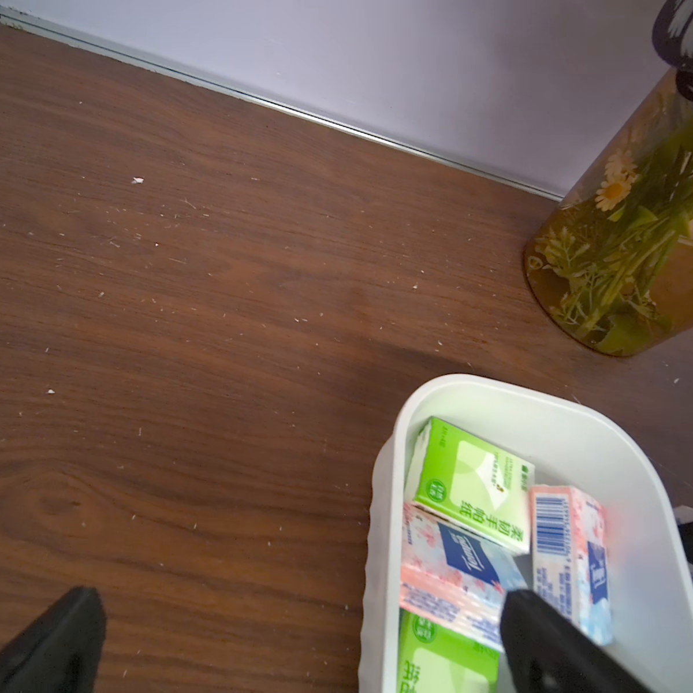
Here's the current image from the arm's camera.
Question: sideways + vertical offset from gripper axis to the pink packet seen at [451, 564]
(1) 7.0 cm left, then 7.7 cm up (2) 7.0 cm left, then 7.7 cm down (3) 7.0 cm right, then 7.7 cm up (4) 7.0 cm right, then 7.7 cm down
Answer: 4

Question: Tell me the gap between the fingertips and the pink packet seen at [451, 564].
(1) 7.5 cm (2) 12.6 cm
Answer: 2

